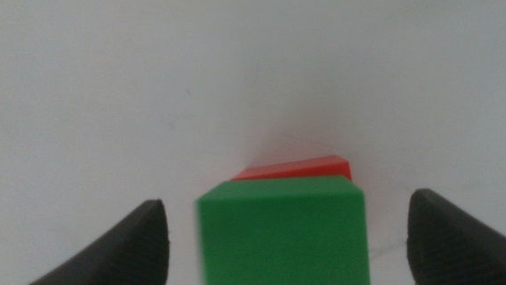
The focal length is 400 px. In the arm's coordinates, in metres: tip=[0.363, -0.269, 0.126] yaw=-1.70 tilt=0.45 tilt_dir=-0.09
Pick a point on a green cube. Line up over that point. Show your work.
Green cube: pixel (282, 227)
Where the gripper would land: (294, 223)
Error right in the image ≈ -0.004 m
Error up in the image ≈ -0.001 m
Image right, in the arm's axes = (cos(yaw), sin(yaw)) = (cos(-1.70), sin(-1.70)) = (-0.129, -0.992)
Image up, in the arm's axes = (-sin(yaw), cos(yaw)) = (0.992, -0.129)
Move = error right × image right + error up × image up = -0.004 × (-0.129, -0.992) + (-0.001) × (0.992, -0.129) = (0.000, 0.004) m
New position = tip + move = (0.363, -0.269) + (0.000, 0.004) = (0.363, -0.265) m
Distance to move = √(0.000² + 0.004²) = 0.004 m
Lined up to begin with (within 0.02 m)? 0.004 < 0.02, so yes
